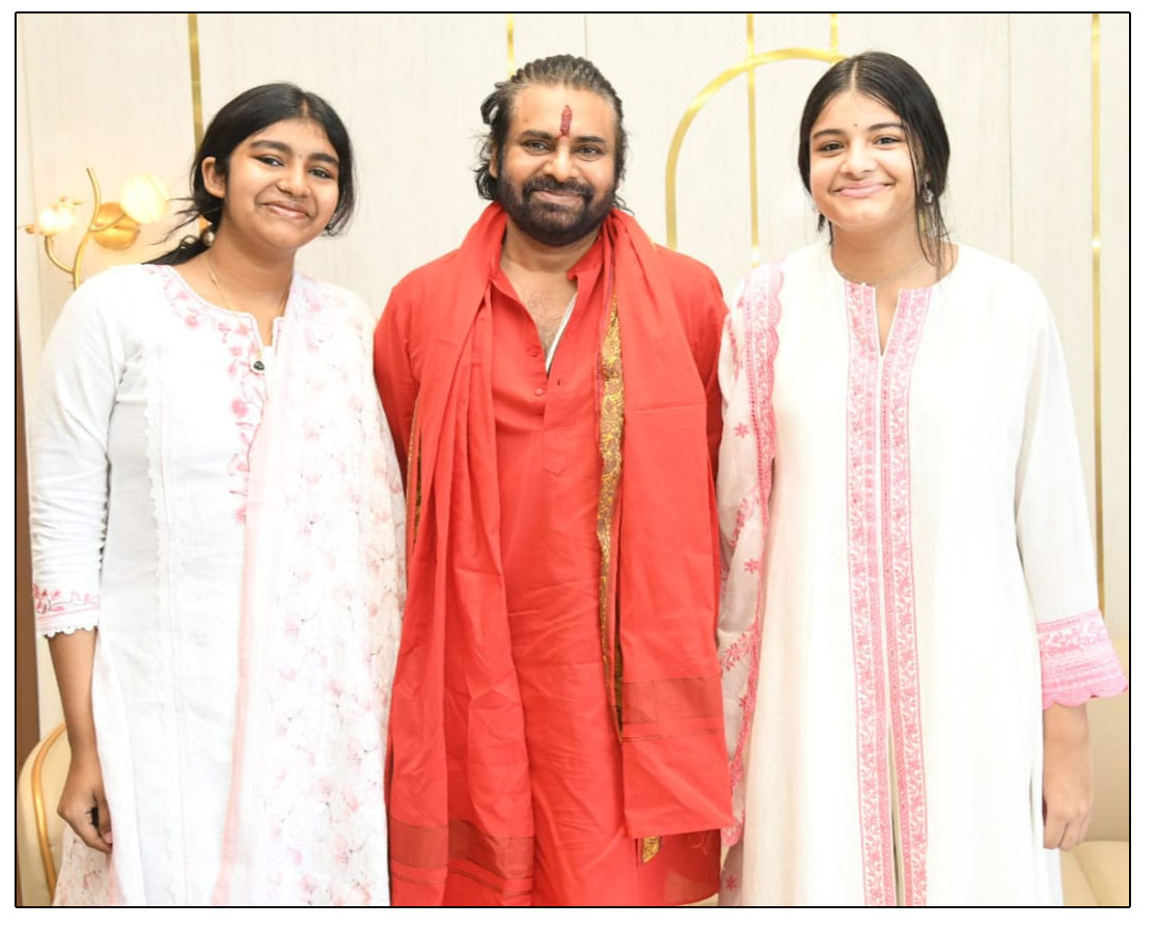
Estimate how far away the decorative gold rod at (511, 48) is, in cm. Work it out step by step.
Opposite edges: (509, 14), (512, 75)
Physical size ~ 15.9 cm
Apparent size = sqrt((512 - 509)**2 + (75 - 14)**2) = 61 px
Focal length ~ 1060 px
Depth = focal length * physical size / apparent size = 1060 * 15.9 / 61 = 276.3 cm
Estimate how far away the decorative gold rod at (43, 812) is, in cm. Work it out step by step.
Opposite edges: (61, 724), (52, 903)
Physical size ~ 34.3 cm
Apparent size = sqrt((61 - 52)**2 + (903 - 724)**2) = 179 px
Depth = focal length * physical size / apparent size = 1060 * 34.3 / 179 = 203.1 cm
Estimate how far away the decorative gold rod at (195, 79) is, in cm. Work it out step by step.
Opposite edges: (191, 12), (199, 144)
Physical size ~ 34.0 cm
Apparent size = sqrt((199 - 191)**2 + (144 - 12)**2) = 132 px
Depth = focal length * physical size / apparent size = 1060 * 34.0 / 132 = 273.0 cm
